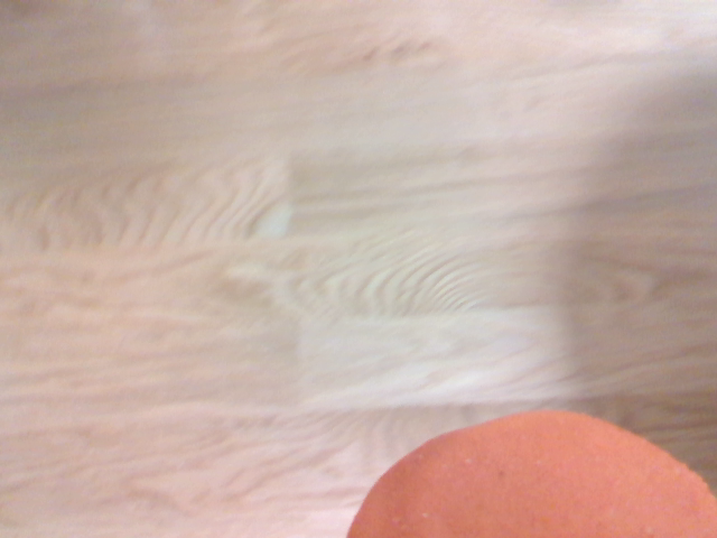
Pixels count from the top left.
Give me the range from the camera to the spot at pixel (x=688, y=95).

Approximately 15.1 inches.

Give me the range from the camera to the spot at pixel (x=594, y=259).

Approximately 14.6 inches.

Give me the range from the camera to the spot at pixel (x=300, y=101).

Approximately 15.5 inches.

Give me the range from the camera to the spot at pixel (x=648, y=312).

Approximately 14.3 inches.

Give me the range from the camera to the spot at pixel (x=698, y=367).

Approximately 14.0 inches.

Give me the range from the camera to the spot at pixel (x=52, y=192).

Approximately 15.2 inches.

